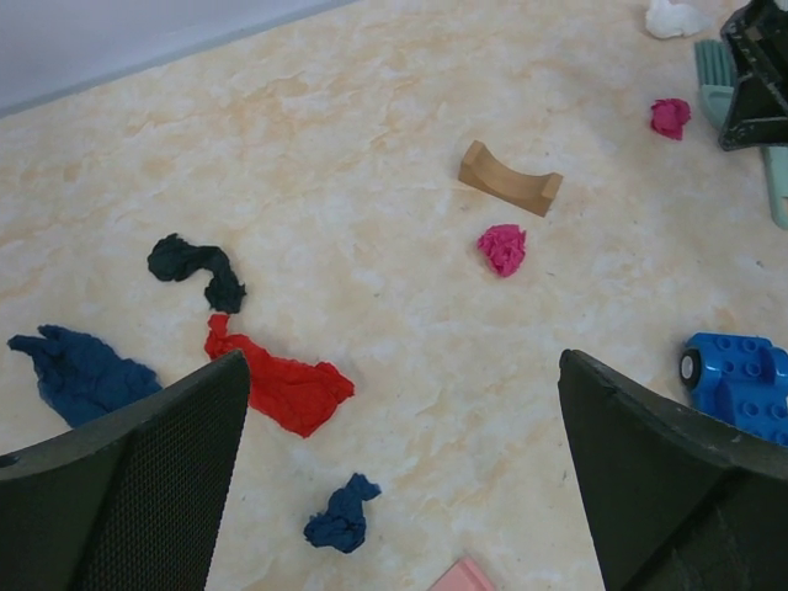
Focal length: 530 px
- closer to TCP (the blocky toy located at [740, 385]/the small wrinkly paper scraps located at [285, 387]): The small wrinkly paper scraps.
